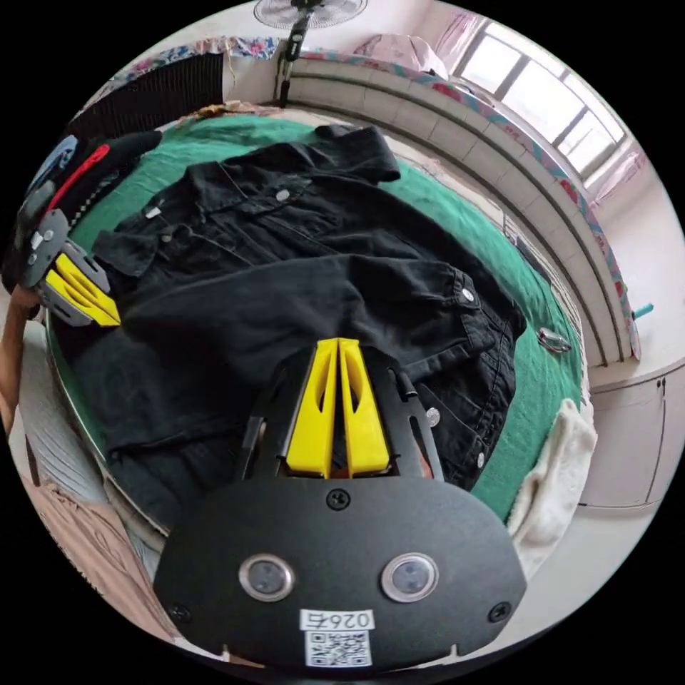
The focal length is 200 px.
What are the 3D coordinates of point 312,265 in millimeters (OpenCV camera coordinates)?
(-36, -94, 218)

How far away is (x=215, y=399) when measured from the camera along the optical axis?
0.165m

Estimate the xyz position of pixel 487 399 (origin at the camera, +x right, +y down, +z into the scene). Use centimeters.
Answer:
(20.1, 7.3, 23.1)

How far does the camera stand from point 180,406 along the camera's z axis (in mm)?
152

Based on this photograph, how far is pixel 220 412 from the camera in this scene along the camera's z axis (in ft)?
0.535

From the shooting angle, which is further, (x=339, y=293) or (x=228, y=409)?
(x=339, y=293)

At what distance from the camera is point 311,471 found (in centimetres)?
5.8

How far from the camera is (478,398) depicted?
23.1 cm

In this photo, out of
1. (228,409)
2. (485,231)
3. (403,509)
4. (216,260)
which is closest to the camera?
(403,509)

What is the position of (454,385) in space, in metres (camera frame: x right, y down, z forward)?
(0.139, 0.049, 0.227)

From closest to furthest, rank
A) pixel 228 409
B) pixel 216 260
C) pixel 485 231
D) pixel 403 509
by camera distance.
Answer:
pixel 403 509
pixel 228 409
pixel 216 260
pixel 485 231

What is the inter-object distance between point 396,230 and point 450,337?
0.181m

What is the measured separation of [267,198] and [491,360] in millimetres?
424

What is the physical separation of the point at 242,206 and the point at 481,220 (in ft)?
1.729

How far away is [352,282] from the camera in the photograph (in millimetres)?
234

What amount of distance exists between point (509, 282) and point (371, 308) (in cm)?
36.6

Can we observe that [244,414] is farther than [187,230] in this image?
No

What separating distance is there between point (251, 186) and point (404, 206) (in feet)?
0.858

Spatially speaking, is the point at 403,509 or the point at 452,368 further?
the point at 452,368

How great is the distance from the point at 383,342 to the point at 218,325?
0.171 m

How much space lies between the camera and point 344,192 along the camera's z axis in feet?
0.876

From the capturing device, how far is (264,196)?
25.6cm

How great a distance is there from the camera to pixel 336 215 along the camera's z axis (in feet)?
0.853
